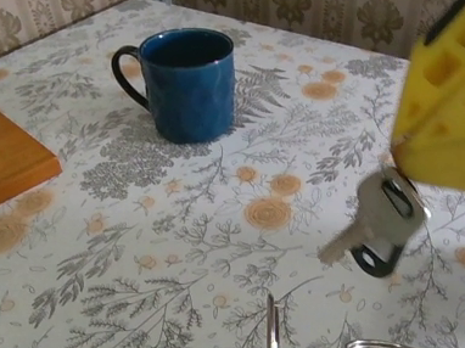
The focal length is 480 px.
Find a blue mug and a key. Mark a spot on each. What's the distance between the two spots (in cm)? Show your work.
Blue mug: pixel (186, 102), depth ≈ 43.7 cm
Key: pixel (390, 212), depth ≈ 14.4 cm
Offset across the image ≈ 14.7 cm
Depth offset = 43.7 − 14.4 = 29.3 cm
Distance = √(offset across the image² + depth offset²) = √(14.7² + 29.3²) = 32.8 cm
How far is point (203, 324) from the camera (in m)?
0.321
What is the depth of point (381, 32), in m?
0.673
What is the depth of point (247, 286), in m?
0.345
